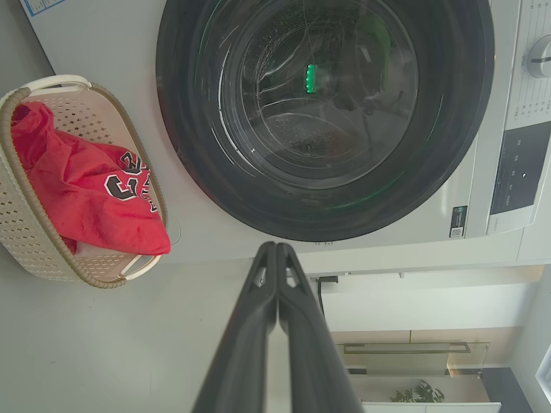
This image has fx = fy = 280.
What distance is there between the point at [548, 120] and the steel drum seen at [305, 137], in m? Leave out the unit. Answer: 0.374
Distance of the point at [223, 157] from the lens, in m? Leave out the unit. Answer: 0.476
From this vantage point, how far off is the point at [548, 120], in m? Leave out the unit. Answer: 0.420
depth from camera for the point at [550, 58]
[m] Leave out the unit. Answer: 0.378
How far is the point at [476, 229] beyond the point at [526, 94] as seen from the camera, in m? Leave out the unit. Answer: 0.110
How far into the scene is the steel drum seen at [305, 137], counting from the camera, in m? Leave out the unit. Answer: 0.508
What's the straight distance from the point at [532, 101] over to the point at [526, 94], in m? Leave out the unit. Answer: 0.017
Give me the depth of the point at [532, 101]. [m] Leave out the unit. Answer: 0.410
